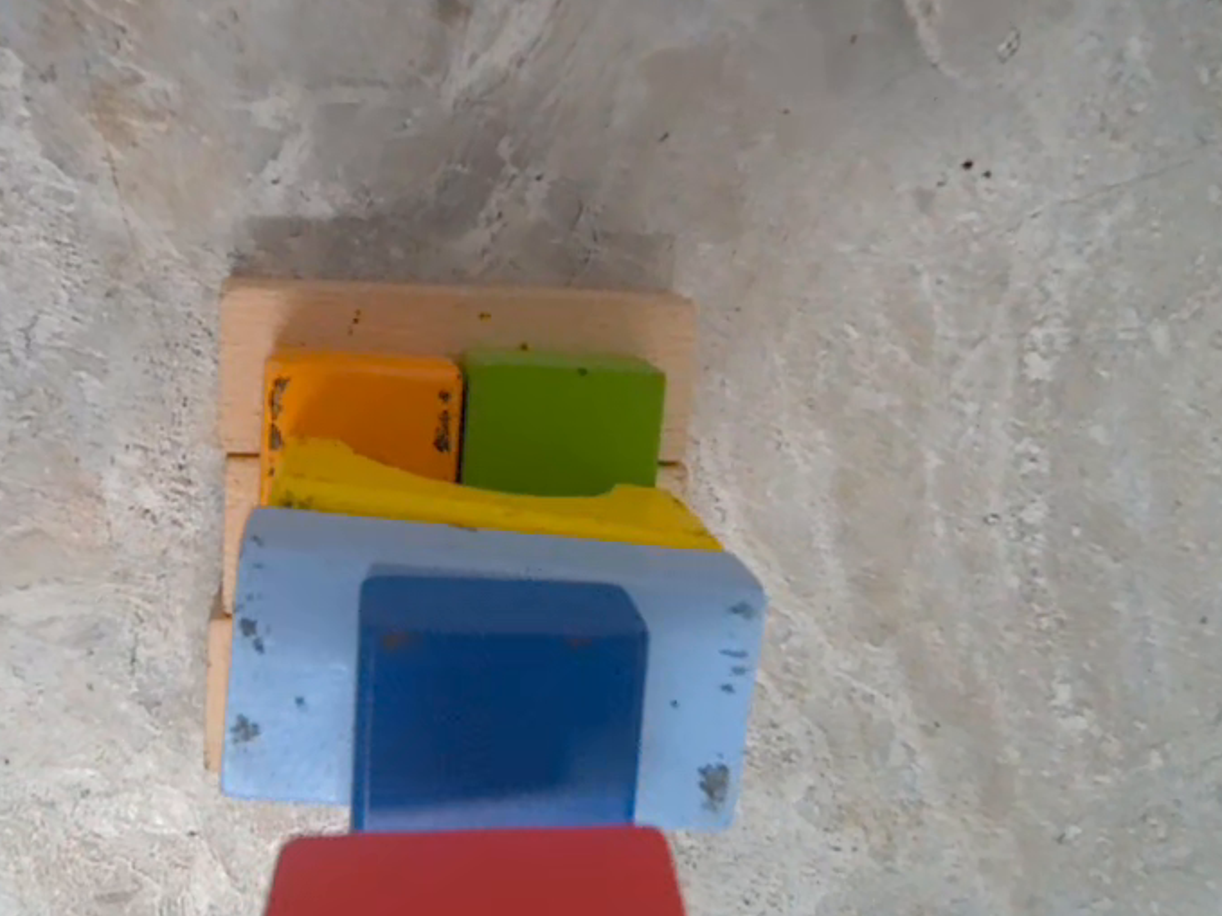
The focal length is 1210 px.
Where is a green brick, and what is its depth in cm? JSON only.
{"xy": [560, 416], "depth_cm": 17.9}
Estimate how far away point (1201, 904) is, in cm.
24.0
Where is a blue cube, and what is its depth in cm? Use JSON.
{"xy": [497, 704], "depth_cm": 12.1}
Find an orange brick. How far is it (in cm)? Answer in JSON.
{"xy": [357, 407], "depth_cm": 17.6}
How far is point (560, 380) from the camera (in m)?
0.178
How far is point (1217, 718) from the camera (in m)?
0.234
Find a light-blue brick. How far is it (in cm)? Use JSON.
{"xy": [299, 668], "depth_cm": 13.5}
